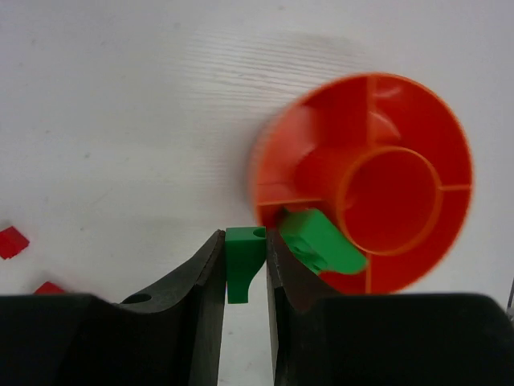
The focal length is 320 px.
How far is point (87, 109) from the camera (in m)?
0.256
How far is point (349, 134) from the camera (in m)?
0.220
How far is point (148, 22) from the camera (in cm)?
25.1
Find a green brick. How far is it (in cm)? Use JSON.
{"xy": [242, 269], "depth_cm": 14.3}
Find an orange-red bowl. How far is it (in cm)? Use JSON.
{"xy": [457, 157], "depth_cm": 21.4}
